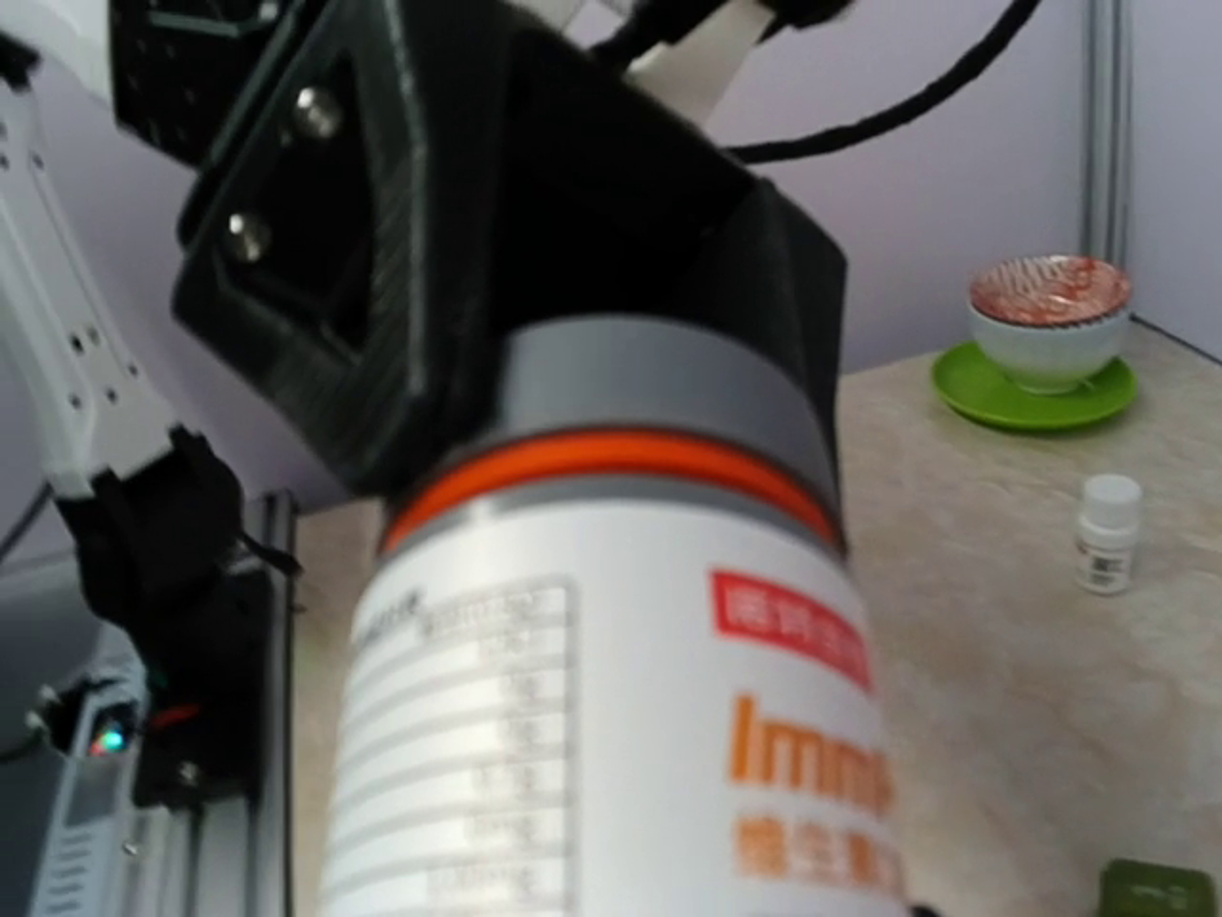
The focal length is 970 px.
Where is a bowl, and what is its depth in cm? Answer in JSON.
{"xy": [1066, 329], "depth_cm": 62.1}
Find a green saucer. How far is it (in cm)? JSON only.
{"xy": [969, 383], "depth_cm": 70.7}
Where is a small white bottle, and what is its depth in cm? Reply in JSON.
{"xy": [1110, 524], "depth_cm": 46.7}
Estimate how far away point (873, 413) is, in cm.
70.3
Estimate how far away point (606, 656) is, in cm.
7.0
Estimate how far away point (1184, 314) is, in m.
0.765
